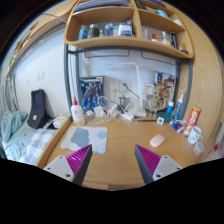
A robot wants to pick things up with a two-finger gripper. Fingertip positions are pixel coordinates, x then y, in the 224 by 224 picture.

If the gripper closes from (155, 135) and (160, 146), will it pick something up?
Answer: Yes

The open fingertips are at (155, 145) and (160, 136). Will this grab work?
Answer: No

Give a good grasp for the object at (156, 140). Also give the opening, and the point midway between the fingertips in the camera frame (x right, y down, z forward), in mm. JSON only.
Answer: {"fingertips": [[152, 137], [162, 145]], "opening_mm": 83, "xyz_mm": [261, 170, 435]}

